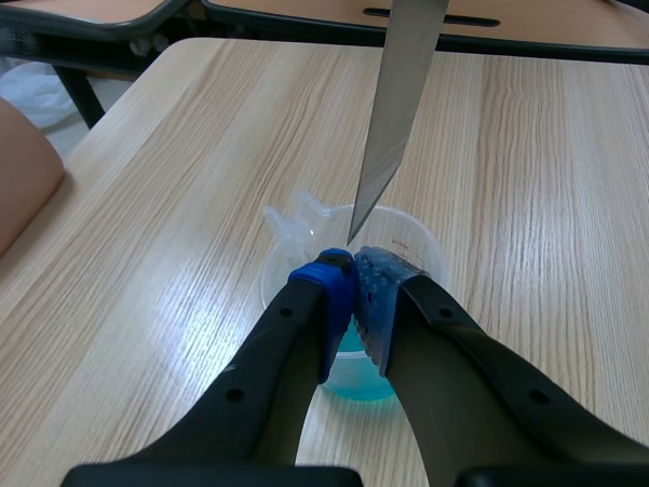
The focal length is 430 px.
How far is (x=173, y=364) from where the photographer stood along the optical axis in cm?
28.6

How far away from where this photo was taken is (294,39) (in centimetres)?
59.8

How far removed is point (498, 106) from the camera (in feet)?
1.410

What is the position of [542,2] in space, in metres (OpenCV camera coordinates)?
(0.284, -0.314, 0.554)

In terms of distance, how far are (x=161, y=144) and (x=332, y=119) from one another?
17.8 centimetres

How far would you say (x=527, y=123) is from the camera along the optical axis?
16.17 inches

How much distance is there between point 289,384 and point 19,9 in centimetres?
97.8

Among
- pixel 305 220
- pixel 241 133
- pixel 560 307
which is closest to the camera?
pixel 305 220

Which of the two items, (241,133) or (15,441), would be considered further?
(241,133)

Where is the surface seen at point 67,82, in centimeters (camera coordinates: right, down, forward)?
(-69.1, -43.3, 112.8)

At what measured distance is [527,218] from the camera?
13.30 inches

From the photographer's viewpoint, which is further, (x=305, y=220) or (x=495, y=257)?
(x=495, y=257)

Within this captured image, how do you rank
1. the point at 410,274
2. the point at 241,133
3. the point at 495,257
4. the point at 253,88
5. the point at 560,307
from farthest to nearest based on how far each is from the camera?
the point at 253,88, the point at 241,133, the point at 495,257, the point at 560,307, the point at 410,274

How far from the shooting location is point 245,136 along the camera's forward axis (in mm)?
434

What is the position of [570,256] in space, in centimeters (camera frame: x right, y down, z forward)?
(18.2, 1.0, 31.3)

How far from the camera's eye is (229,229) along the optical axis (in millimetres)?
357

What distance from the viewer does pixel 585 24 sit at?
1.683ft

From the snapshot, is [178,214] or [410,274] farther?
[178,214]

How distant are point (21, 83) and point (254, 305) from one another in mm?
2038

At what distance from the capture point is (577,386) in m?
0.255

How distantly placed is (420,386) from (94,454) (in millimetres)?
250

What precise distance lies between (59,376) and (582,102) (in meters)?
0.517
